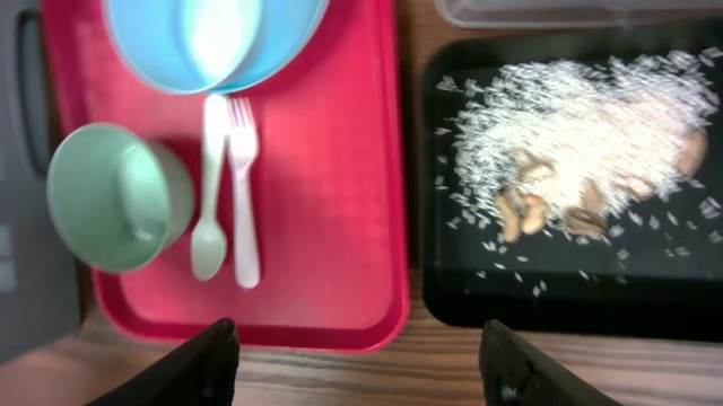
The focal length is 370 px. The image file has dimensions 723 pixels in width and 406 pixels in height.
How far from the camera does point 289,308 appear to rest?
31.9 cm

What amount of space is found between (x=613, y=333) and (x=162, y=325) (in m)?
0.374

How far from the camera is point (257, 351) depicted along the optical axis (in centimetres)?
33.7

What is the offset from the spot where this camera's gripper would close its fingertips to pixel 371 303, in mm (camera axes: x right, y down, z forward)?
(11, 49, 206)

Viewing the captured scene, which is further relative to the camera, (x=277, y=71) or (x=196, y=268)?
(x=196, y=268)

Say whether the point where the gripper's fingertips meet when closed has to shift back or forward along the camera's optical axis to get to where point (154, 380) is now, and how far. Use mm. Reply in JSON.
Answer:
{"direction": "back", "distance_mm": 33}

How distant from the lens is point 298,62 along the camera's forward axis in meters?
0.283

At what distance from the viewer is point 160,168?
274 mm

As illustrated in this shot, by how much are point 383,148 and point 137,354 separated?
328mm

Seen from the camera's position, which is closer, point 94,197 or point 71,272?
point 94,197

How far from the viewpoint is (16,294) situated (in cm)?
32.4

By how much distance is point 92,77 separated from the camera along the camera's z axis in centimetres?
32.9

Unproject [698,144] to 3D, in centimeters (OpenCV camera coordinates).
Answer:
(21.4, -3.6, 22.8)

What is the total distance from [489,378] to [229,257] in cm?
27.8

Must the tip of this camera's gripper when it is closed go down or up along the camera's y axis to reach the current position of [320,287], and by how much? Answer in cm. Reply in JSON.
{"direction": "down", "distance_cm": 3.7}

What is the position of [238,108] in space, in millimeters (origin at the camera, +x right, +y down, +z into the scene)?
(-96, -75, 295)

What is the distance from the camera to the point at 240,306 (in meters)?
0.330

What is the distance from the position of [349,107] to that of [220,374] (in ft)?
0.745

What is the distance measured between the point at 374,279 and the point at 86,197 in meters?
0.262

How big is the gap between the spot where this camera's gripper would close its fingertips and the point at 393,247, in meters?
0.193

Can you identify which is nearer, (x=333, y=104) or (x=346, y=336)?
(x=333, y=104)

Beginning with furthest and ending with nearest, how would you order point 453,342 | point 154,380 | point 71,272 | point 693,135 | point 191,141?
point 71,272 > point 191,141 > point 453,342 > point 693,135 > point 154,380

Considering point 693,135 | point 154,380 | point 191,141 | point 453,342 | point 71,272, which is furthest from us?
point 71,272

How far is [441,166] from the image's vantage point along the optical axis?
0.270m

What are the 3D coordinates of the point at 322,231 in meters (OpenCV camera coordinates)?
(-0.029, 0.024, 0.300)

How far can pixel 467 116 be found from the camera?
26.1cm

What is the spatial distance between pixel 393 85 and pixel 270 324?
228 mm
